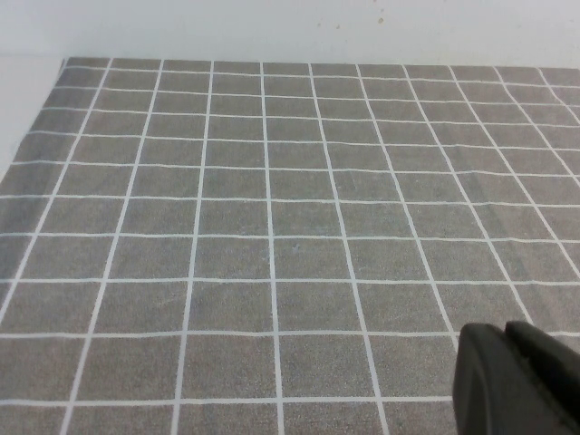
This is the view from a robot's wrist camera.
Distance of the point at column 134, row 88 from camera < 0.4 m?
no
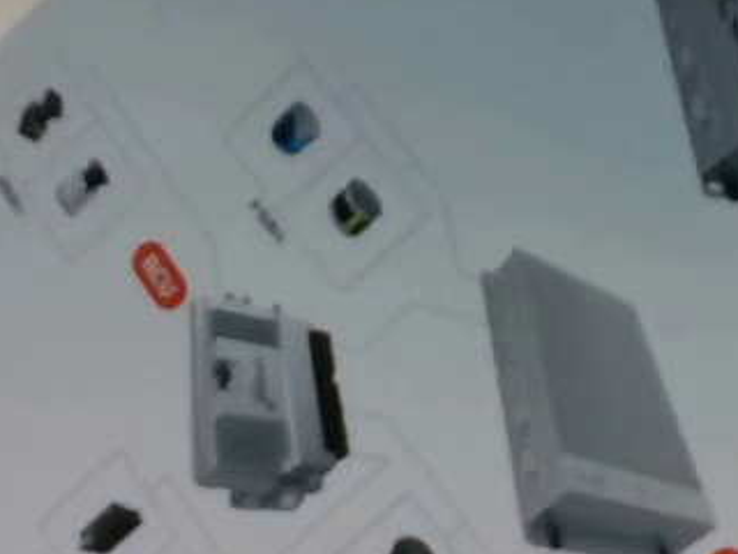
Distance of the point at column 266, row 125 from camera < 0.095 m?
no
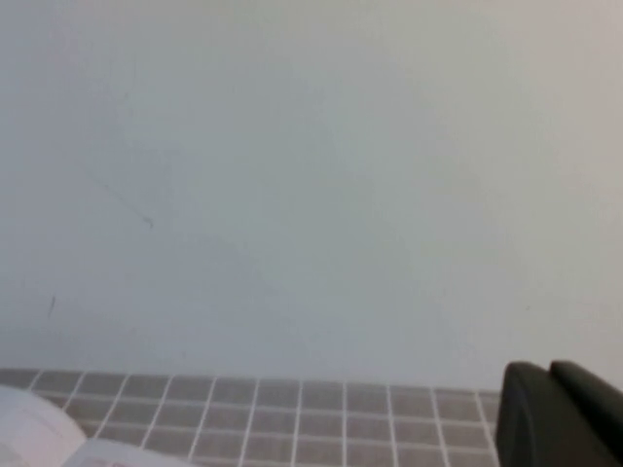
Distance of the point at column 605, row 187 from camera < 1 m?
yes
